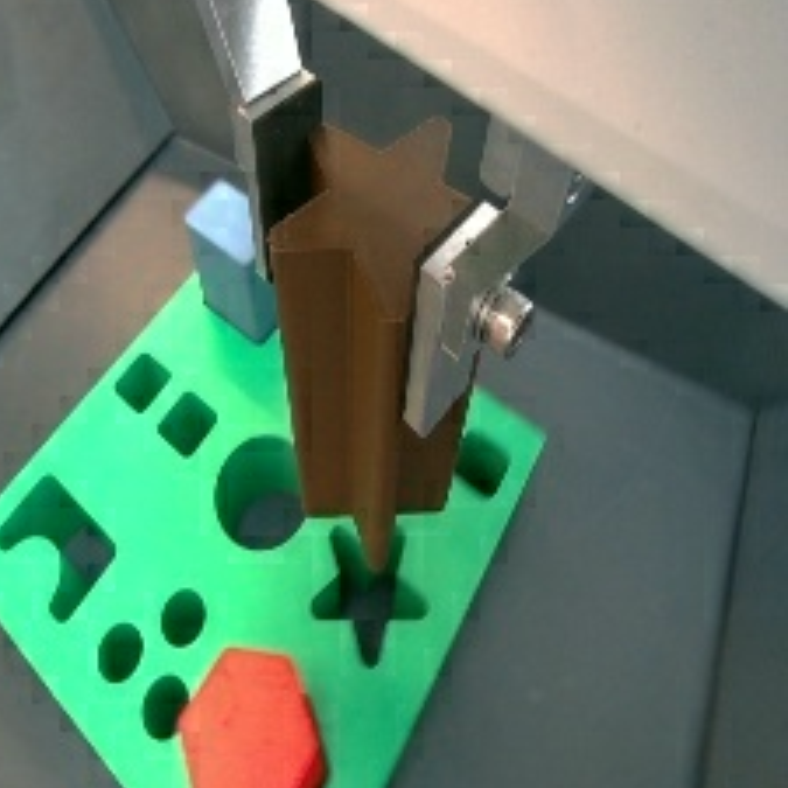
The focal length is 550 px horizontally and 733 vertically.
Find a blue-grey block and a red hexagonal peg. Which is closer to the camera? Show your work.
Blue-grey block: pixel (218, 225), depth ≈ 31.0 cm
Red hexagonal peg: pixel (250, 740), depth ≈ 19.5 cm
Comparison: 19.5 < 31.0
Closer: red hexagonal peg
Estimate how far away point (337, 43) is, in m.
0.374
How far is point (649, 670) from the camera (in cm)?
29.6
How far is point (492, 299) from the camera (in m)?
0.107
